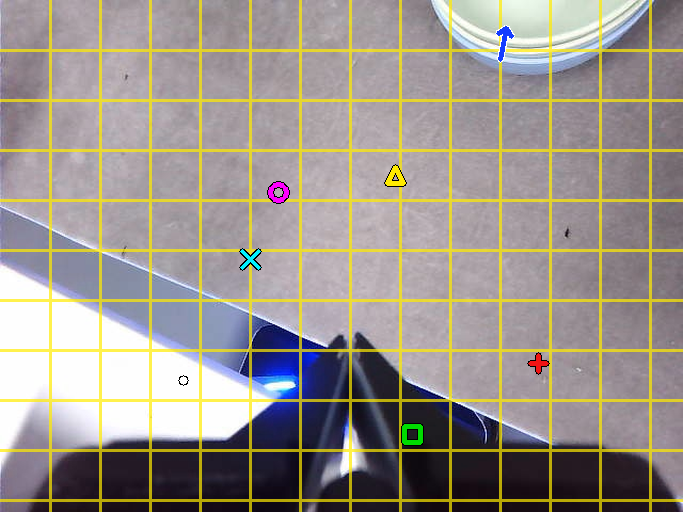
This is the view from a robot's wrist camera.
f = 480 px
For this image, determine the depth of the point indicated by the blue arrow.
It's 28.9 centimeters away.
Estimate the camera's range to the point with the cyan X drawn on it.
Around 37.7 centimeters.
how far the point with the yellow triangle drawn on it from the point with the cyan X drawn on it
Around 13.0 centimeters, point to point.
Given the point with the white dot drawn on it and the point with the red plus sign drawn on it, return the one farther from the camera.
Farther: the point with the white dot drawn on it
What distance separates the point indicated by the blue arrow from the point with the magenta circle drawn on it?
Somewhere around 19.4 centimeters.
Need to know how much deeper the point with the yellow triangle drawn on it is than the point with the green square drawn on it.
By about 26.9 centimeters.
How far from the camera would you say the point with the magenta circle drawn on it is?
Roughly 37.6 centimeters from the viewpoint.
